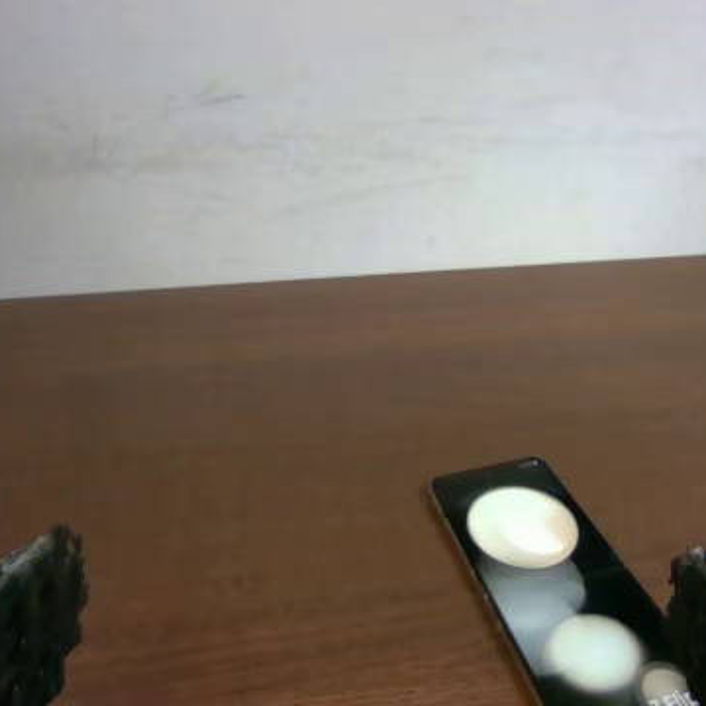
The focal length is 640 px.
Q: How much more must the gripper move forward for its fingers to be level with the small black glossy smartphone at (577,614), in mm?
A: 134
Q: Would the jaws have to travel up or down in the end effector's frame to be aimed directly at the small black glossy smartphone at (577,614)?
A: down
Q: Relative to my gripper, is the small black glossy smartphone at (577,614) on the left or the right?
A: right
